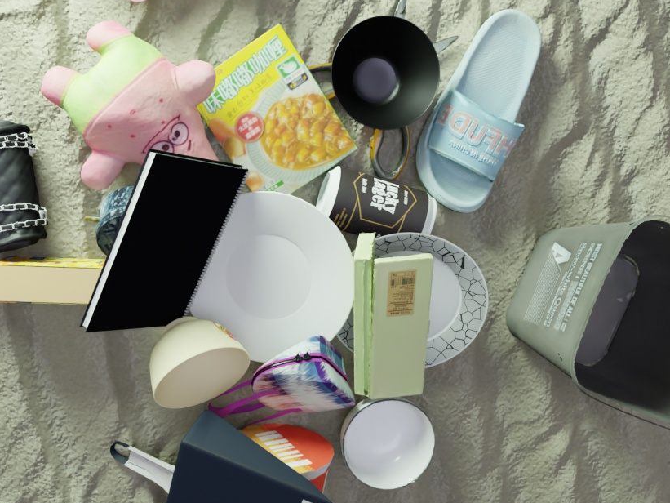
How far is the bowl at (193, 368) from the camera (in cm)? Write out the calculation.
Endpoints: (149, 363), (250, 363)
Actual size ≈ 11.7 cm
Apparent size = 250 - 149 = 101 px
Focal length ≈ 750 px
Depth = focal length · actual size / apparent size = 750 · 11.7 / 101 = 86.9 cm
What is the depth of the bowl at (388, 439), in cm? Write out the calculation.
Endpoints: (340, 443), (435, 443)
Actual size ≈ 11.7 cm
Apparent size = 435 - 340 = 95 px
Depth = focal length · actual size / apparent size = 750 · 11.7 / 95 = 92.4 cm
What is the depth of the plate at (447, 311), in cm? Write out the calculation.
Endpoints: (397, 232), (351, 350)
Actual size ≈ 15.1 cm
Apparent size = √((397 - 351)² + (350 - 232)²) = 127 px
Depth = focal length · actual size / apparent size = 750 · 15.1 / 127 = 89.2 cm
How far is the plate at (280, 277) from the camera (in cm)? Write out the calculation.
Endpoints: (318, 210), (251, 360)
Actual size ≈ 19.4 cm
Apparent size = √((318 - 251)² + (360 - 210)²) = 164 px
Depth = focal length · actual size / apparent size = 750 · 19.4 / 164 = 88.7 cm
